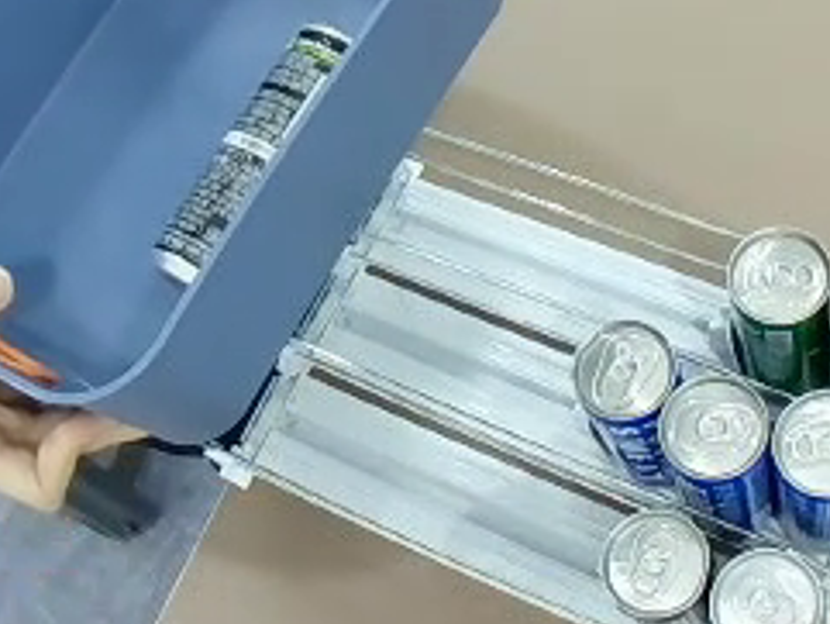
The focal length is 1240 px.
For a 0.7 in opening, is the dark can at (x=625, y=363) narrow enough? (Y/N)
N

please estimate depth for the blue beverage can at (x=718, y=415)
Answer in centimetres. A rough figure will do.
The z-distance from the camera to the blue beverage can at (x=718, y=415) is 57 cm.

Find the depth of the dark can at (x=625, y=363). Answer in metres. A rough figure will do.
The camera is separated from the dark can at (x=625, y=363) by 0.59 m.

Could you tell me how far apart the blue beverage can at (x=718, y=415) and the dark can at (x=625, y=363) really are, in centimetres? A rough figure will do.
Measured in 3D, the distance from the blue beverage can at (x=718, y=415) to the dark can at (x=625, y=363) is 5 cm.

